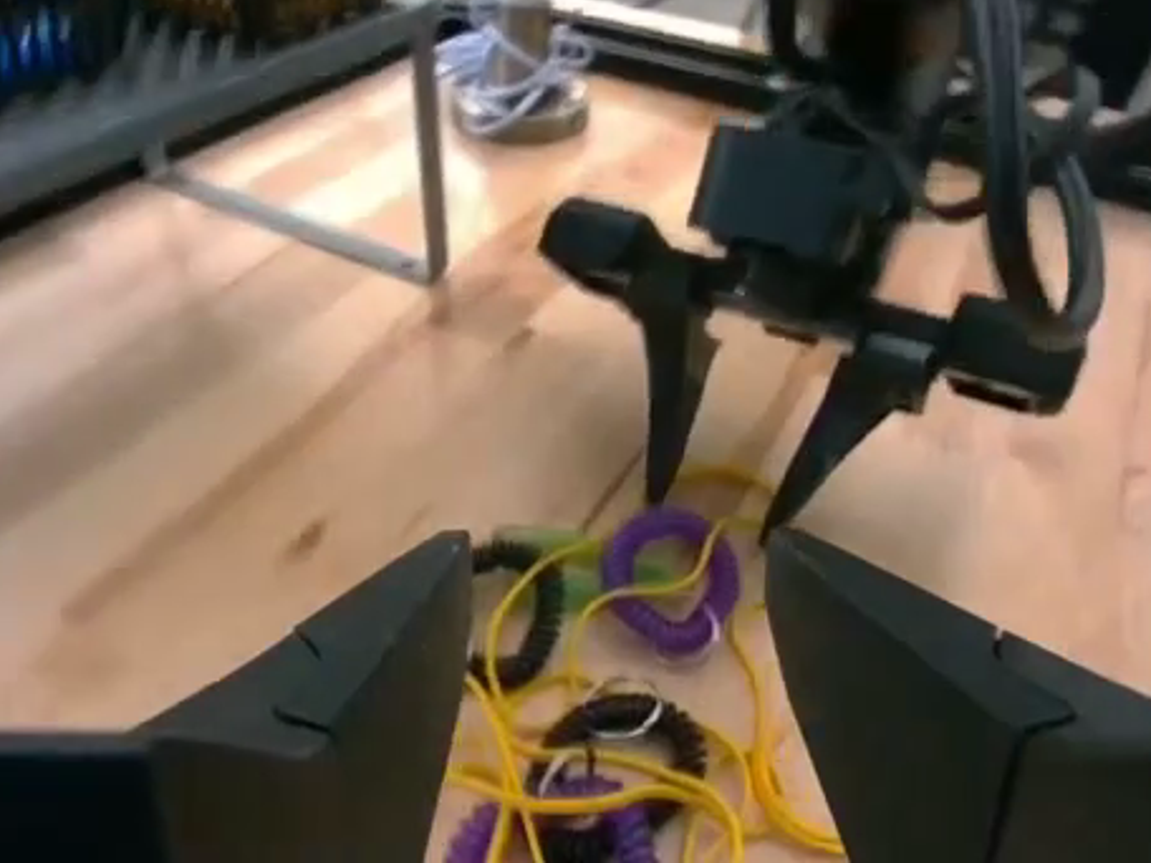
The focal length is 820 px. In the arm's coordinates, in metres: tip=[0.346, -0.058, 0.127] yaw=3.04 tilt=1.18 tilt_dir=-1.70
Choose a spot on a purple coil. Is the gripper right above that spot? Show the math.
Purple coil: pixel (680, 637)
Where the gripper would land: below the image
Error right in the image ≈ 0.038 m
Error up in the image ≈ 0.076 m
Image right, in the arm's axes = (cos(yaw), sin(yaw)) = (cos(3.04), sin(3.04)) = (-0.995, 0.101)
Image up, in the arm's axes = (-sin(yaw), cos(yaw)) = (-0.101, -0.995)
Move = error right * image right + error up * image up = 0.038 * (-0.995, 0.101) + 0.076 * (-0.101, -0.995) = (-0.045, -0.072) m
Goal = tip + move = (0.346, -0.058) + (-0.045, -0.072) = (0.301, -0.130) m
Length of the move = sqrt((-0.045)^2 + (-0.072)^2) = 0.085 m
Lined up (within 0.02 m)? 0.085 >= 0.02, so no
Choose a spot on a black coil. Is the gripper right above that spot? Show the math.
Black coil: pixel (501, 556)
Where the gripper would land: below the image
Error right in the image ≈ -0.020 m
Error up in the image ≈ 0.103 m
Image right, in the arm's axes = (cos(yaw), sin(yaw)) = (cos(3.04), sin(3.04)) = (-0.995, 0.101)
Image up, in the arm's axes = (-sin(yaw), cos(yaw)) = (-0.101, -0.995)
Move = error right * image right + error up * image up = -0.020 * (-0.995, 0.101) + 0.103 * (-0.101, -0.995) = (0.009, -0.105) m
Goal = tip + move = (0.346, -0.058) + (0.009, -0.105) = (0.355, -0.163) m
Length of the move = sqrt(0.009^2 + (-0.105)^2) = 0.105 m
Lined up (within 0.02 m)? 0.105 >= 0.02, so no
